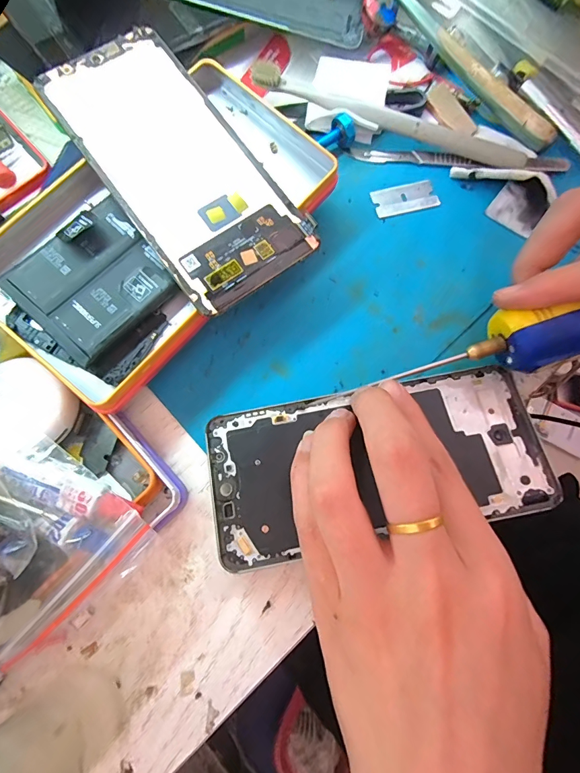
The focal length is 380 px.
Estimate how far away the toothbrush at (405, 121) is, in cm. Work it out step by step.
Edges: (252, 69), (525, 167)
Physical size across the view ~ 17.5 cm
Size in the image = sqrt((525 - 252)**2 + (167 - 69)**2) = 290 px
Depth = focal length * physical size / size in the image = 380 * 17.5 / 290 = 22.9 cm
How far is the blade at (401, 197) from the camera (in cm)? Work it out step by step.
Edges: (374, 209), (436, 195)
Physical size across the view ~ 3.8 cm
Size in the image = sqrt((436 - 374)**2 + (209 - 195)**2) = 64 px
Depth = focal length * physical size / size in the image = 380 * 3.8 / 64 = 22.6 cm
